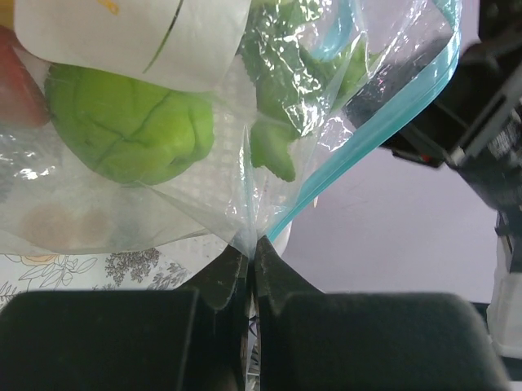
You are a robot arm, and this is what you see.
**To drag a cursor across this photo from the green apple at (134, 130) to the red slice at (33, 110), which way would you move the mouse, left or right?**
left

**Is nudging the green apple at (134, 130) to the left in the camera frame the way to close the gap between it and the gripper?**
no

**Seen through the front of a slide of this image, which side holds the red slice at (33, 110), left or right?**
left

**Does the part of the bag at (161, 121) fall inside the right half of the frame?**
no

